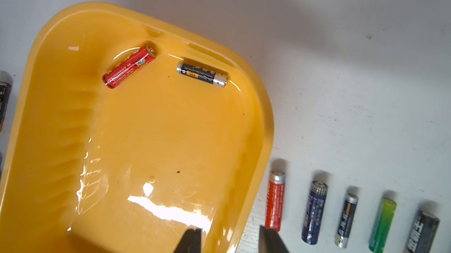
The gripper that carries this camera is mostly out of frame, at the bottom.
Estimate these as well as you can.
The red battery at (x=143, y=57) is on the left or the right of the end effector?
=> Left
Looking through the gripper camera, what's the vertical distance between the gripper's aim line and the red battery at (x=143, y=57)?
=> Up by 1.4 inches
Give the up/down error between the gripper's forward axis and the black-and-silver battery at (x=218, y=78), measured in the wrist camera view.
=> Up by 0.8 inches
So is the blue battery at (x=319, y=189) left of the fingers, or right of them?
=> Right
how much do we shift the wrist sideways to center the fingers on the black-and-silver battery at (x=218, y=78)
=> Left by 0.3 inches
